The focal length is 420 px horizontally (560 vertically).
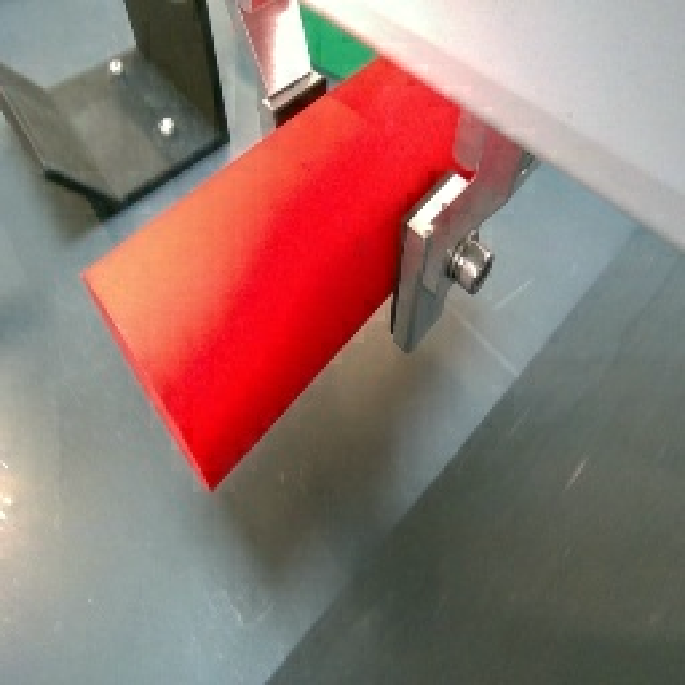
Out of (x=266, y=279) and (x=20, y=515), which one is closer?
(x=266, y=279)

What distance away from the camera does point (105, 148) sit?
261mm

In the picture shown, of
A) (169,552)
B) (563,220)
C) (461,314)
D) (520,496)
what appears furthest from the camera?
(563,220)

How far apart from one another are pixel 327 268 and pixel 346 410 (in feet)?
0.262

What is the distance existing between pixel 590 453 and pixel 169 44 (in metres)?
0.287

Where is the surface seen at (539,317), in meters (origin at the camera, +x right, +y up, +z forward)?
(0.103, 0.010, 0.209)

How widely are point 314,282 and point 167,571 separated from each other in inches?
4.12

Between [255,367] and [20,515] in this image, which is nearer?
[255,367]

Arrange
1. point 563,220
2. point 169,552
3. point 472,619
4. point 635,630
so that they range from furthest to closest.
point 563,220
point 169,552
point 472,619
point 635,630

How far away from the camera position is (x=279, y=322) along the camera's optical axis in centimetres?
11.0

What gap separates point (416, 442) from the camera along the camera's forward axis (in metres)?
0.179

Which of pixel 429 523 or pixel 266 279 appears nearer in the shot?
pixel 266 279

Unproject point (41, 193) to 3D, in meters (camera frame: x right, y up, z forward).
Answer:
(-0.179, 0.068, 0.252)

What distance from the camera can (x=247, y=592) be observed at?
0.153 m

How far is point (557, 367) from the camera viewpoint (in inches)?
6.76

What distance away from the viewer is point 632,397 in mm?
135

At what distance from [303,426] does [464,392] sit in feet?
0.242

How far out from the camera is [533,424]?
153 mm

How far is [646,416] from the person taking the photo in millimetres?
126

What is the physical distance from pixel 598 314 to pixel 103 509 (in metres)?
0.220

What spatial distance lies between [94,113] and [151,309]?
0.240m

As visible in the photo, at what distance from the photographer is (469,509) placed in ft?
0.457

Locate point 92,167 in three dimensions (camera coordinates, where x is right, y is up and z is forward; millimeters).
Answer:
(-145, 79, 247)
